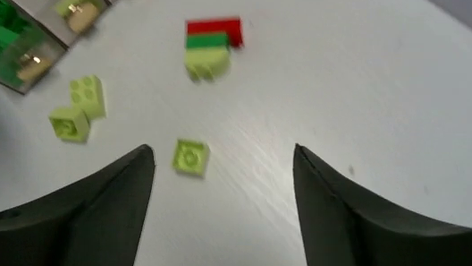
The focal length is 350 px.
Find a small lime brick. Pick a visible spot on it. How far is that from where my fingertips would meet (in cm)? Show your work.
Where the fingertips would meet: at (223, 153), depth: about 14.9 cm
Small lime brick: at (86, 90), depth: about 40.3 cm
Forward = object depth - fingertip depth = 40.3 - 14.9 = 25.4 cm
Right of the fingertips: about -16.9 cm
Down from the fingertips: about -4.4 cm
Total distance = sqrt(forward^2 + right^2 + down^2) = sqrt(25.4^2 + (-16.9)^2 + (-4.4)^2) = 30.8 cm
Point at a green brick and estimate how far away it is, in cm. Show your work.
Position in the image: (200, 39)
Opposite edges: (186, 41), (228, 39)
Size in the image = sqrt((228 - 186)^2 + (41 - 39)^2) = 42 px
Real size: about 4.8 cm
Distance = focal length * real size / size in the image = 350 * 4.8 / 42 = 40.0 cm
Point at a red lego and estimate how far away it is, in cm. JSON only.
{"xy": [231, 24], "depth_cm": 39.6}
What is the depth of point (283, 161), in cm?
37.1
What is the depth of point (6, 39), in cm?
40.8
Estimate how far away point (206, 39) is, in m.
0.394
